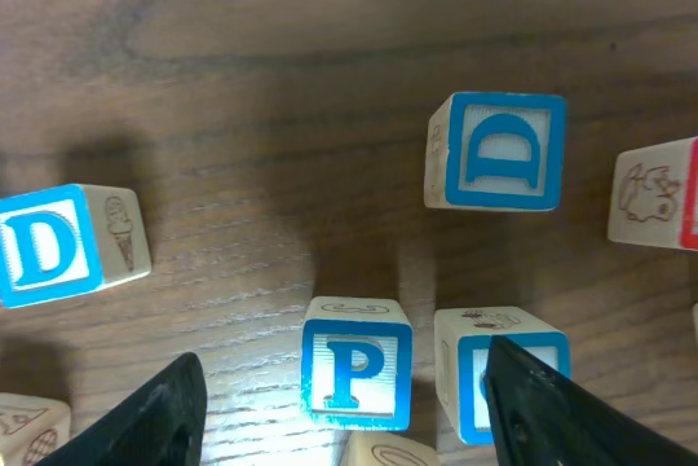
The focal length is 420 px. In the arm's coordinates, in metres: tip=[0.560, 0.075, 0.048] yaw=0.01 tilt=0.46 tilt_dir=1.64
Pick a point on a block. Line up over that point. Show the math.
Block: pixel (356, 366)
Going straight down, the gripper lands at: (334, 362)
Error right in the image ≈ 0.006 m
Error up in the image ≈ -0.001 m
Image right, in the arm's axes = (cos(yaw), sin(yaw)) = (cos(0.01), sin(0.01)) = (1.000, 0.010)
Image up, in the arm's axes = (-sin(yaw), cos(yaw)) = (-0.010, 1.000)
Move = error right × image right + error up × image up = 0.006 × (1.000, 0.010) + (-0.001) × (-0.010, 1.000) = (0.006, -0.001) m
New position = tip + move = (0.560, 0.075) + (0.006, -0.001) = (0.566, 0.074) m
Distance to move = √(0.006² + (-0.001)²) = 0.006 m
Lined up to begin with (within 0.02 m)? 0.006 < 0.02, so yes
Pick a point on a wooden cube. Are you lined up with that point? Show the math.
Wooden cube: pixel (8, 429)
Going straight down, the gripper lands at: (334, 362)
Error right in the image ≈ -0.100 m
Error up in the image ≈ -0.025 m
Image right, in the arm's axes = (cos(yaw), sin(yaw)) = (cos(0.01), sin(0.01)) = (1.000, 0.010)
Image up, in the arm's axes = (-sin(yaw), cos(yaw)) = (-0.010, 1.000)
Move = error right × image right + error up × image up = -0.100 × (1.000, 0.010) + (-0.025) × (-0.010, 1.000) = (-0.100, -0.026) m
New position = tip + move = (0.560, 0.075) + (-0.100, -0.026) = (0.460, 0.049) m
Distance to move = √((-0.100)² + (-0.026)²) = 0.103 m
Lined up (within 0.02 m)? 0.103 ≥ 0.02, so no
